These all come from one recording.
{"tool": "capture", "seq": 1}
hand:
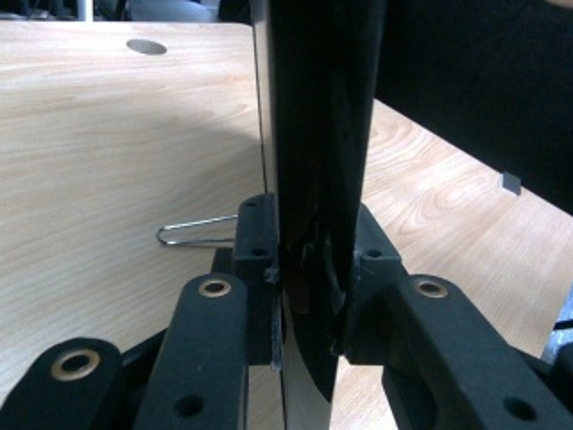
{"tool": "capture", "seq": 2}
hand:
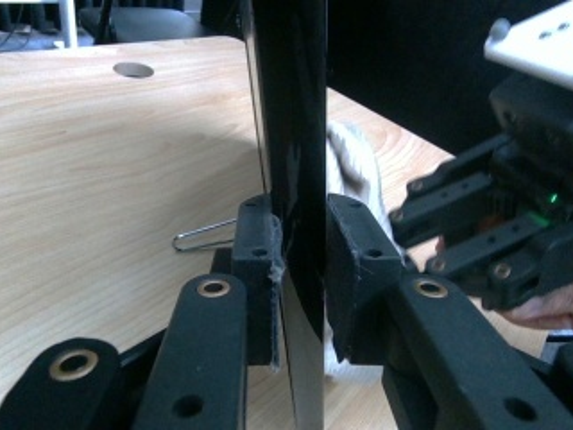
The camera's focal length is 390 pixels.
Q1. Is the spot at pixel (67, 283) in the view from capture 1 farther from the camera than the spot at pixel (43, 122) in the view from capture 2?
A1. No

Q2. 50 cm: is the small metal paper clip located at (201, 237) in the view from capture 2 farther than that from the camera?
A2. No

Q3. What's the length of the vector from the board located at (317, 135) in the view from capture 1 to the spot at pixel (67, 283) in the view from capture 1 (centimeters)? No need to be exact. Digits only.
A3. 19

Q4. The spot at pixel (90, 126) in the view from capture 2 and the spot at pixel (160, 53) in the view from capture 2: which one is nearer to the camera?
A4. spot at pixel (90, 126) in the view from capture 2

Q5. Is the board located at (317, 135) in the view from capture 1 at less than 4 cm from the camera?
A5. No

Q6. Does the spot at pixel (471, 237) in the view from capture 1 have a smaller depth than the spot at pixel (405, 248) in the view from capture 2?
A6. No

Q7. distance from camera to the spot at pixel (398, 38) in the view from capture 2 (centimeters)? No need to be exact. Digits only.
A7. 126

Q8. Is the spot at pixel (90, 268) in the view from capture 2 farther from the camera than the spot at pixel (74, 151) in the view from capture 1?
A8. No

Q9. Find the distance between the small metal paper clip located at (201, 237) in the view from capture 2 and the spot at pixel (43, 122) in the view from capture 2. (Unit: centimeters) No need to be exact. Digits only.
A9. 20

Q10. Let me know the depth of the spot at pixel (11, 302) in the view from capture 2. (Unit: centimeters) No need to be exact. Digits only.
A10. 21

